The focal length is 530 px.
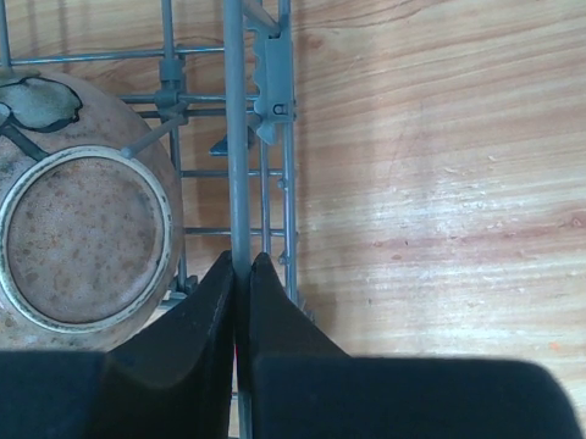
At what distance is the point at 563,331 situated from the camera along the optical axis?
0.277 m

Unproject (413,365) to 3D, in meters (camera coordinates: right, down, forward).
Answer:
(0.008, 0.009, 0.035)

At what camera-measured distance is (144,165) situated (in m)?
0.187

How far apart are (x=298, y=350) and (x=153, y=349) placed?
2.2 centimetres

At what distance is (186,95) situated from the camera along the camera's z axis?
259mm

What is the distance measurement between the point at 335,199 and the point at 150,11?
0.466 ft

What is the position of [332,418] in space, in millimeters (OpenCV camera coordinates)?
(2, 12, 33)

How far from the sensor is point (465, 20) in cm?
25.6

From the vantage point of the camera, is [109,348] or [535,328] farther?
[535,328]

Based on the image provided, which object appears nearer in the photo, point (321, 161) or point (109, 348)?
point (109, 348)

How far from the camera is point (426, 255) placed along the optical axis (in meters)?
0.280

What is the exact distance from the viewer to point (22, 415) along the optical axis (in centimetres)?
3.2

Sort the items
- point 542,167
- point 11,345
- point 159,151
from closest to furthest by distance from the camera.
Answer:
1. point 11,345
2. point 159,151
3. point 542,167

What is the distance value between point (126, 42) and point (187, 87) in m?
0.043

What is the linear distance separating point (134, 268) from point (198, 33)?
0.148 metres

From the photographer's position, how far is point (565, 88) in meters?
0.256

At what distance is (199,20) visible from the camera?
272 mm

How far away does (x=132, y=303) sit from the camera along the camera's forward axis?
183 millimetres

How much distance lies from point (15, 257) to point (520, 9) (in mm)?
244

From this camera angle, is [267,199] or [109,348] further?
[267,199]

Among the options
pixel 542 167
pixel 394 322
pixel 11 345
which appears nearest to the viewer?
pixel 11 345

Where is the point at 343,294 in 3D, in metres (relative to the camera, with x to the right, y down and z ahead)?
(0.027, 0.040, 0.290)

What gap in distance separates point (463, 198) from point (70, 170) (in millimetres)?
190
